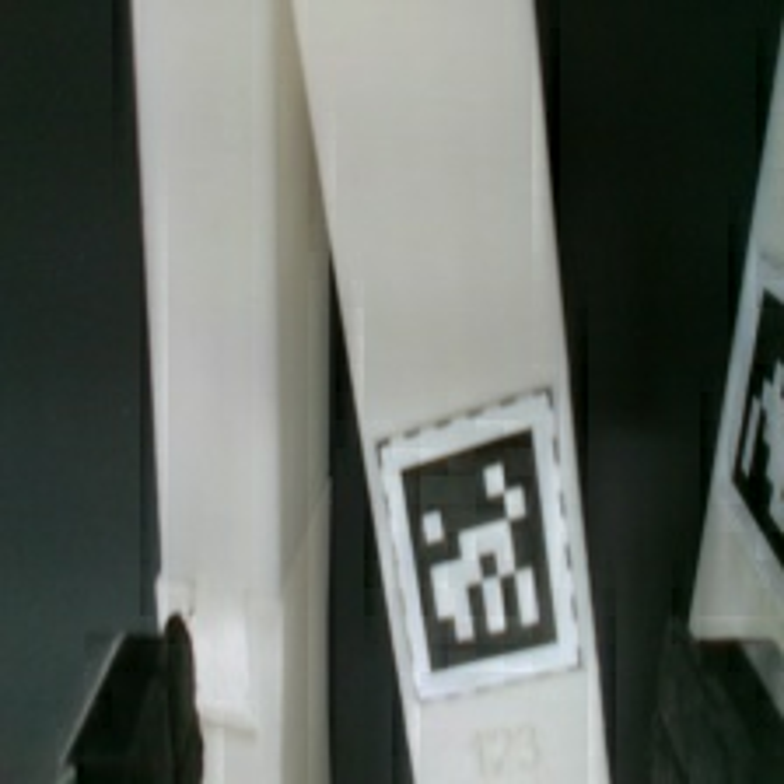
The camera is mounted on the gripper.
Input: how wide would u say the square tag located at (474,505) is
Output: 2.5cm.
